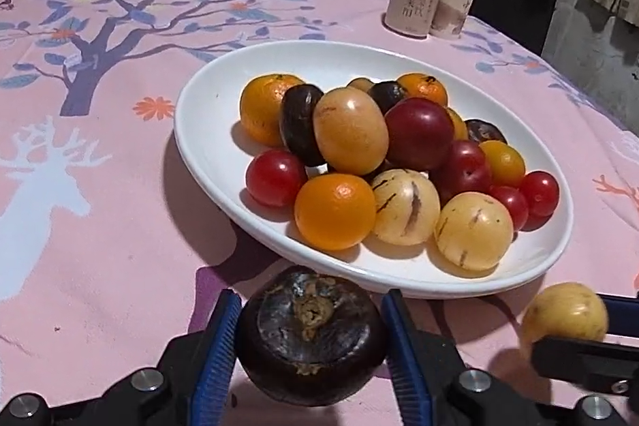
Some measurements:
Q: Picture a shutter sliding up over the image from the bottom. Which gets covered first: the pale yellow fruit seen at (408, 202) or the dark purple fruit seen at (309, 335)?
A: The dark purple fruit.
Q: Suppose the picture is shown in a mirror. Does the white plate seen at (214, 101) then appear on the right?
A: Yes.
Q: To turn away from the white plate seen at (214, 101), should the wrist camera pan right or left?
A: Right.
Q: A person facing toward the camera: which side of the pale yellow fruit seen at (408, 202) is the dark purple fruit seen at (309, 335) on for them, left or right?
A: Right.
Q: From the camera's view, which way should the pale yellow fruit seen at (408, 202) be slid if it is meant to get closer to the dark purple fruit seen at (309, 335) sideways: right or left?
A: Left.
